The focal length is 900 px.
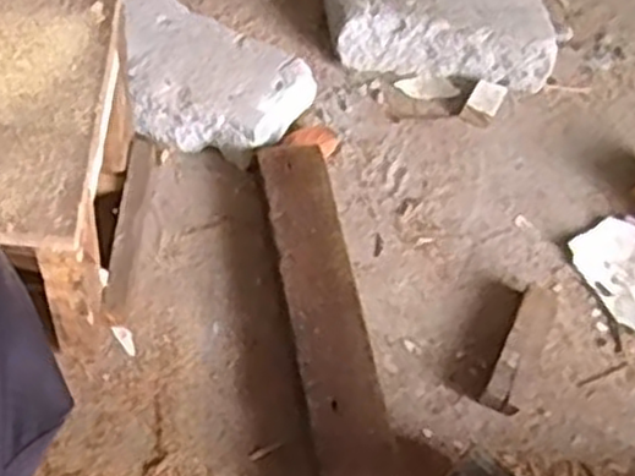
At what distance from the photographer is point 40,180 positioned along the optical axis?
0.58 meters

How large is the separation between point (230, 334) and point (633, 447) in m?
0.34

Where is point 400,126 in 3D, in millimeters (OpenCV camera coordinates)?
(80, -110, 908)

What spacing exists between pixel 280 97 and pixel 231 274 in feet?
0.56

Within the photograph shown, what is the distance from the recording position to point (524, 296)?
815 mm

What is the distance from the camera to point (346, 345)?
746 mm

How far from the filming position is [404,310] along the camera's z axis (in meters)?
0.81

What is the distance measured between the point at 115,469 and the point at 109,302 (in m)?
0.14

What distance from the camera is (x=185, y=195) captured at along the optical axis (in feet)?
2.75

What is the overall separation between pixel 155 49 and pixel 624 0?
0.52 m

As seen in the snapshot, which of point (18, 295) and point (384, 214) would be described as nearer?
point (18, 295)

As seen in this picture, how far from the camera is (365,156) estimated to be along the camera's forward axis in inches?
34.78

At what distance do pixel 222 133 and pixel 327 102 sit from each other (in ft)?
0.44

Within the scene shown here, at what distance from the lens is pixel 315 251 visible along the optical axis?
2.552 feet

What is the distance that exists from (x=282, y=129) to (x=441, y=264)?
19.3 centimetres

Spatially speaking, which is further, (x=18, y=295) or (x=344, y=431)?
(x=344, y=431)

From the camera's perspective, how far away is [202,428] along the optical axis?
0.73m

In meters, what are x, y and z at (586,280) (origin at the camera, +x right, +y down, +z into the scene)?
(0.237, 0.038, 0.844)

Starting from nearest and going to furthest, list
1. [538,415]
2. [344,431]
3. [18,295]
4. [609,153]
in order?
1. [18,295]
2. [344,431]
3. [538,415]
4. [609,153]

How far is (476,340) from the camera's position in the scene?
31.76 inches

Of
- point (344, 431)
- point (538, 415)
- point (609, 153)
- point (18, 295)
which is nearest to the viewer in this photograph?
point (18, 295)

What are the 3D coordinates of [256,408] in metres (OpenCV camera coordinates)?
(-0.051, 0.141, 0.748)

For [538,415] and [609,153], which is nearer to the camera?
[538,415]
